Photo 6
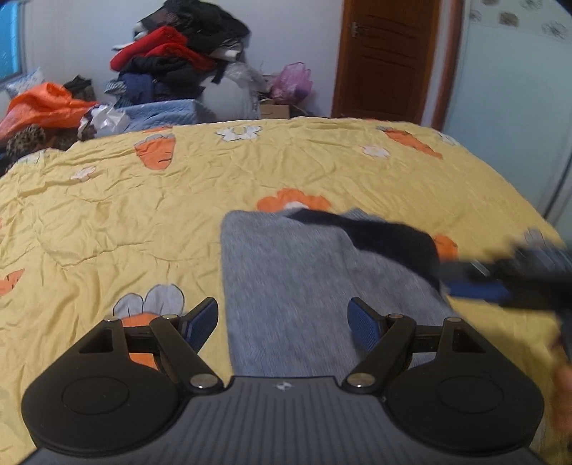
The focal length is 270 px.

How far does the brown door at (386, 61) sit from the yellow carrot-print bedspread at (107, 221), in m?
2.38 metres

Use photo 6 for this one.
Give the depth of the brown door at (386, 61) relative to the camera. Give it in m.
1.80 metres

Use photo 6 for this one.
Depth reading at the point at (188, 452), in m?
0.04 metres

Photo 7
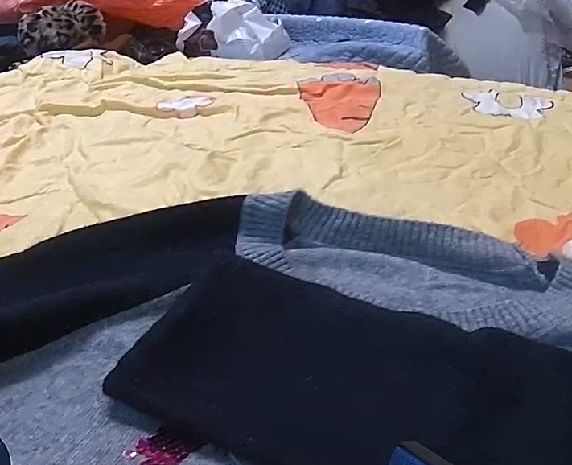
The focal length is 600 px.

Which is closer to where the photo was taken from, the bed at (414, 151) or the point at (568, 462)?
the point at (568, 462)

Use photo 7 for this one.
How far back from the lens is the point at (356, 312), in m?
0.27 metres

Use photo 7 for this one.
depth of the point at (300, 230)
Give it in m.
0.36 metres

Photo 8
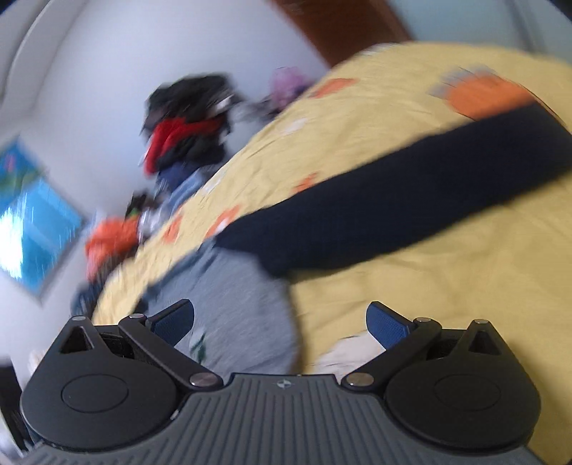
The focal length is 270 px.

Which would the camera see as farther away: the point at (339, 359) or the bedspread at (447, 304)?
the point at (339, 359)

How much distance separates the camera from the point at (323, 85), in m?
0.65 metres

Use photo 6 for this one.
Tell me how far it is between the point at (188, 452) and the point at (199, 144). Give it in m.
0.54 metres

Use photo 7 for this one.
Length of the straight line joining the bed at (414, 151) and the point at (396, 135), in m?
0.04 metres

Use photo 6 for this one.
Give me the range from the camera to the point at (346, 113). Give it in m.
2.12 metres

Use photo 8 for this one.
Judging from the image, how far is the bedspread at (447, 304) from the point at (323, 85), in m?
0.70 metres

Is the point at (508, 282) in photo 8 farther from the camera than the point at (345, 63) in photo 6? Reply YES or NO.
NO

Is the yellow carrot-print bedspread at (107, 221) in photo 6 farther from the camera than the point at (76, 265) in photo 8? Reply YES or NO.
NO

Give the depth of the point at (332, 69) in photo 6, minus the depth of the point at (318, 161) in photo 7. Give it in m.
1.43 metres

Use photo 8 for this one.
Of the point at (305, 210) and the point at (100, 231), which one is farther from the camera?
the point at (100, 231)

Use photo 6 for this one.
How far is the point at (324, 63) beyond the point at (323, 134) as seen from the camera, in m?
1.33 metres

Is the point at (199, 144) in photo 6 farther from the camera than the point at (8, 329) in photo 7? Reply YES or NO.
YES

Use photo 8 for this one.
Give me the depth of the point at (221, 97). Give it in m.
1.88 metres

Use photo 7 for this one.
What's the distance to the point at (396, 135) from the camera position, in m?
0.53 metres

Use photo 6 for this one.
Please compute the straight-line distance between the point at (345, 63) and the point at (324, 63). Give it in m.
0.18 metres

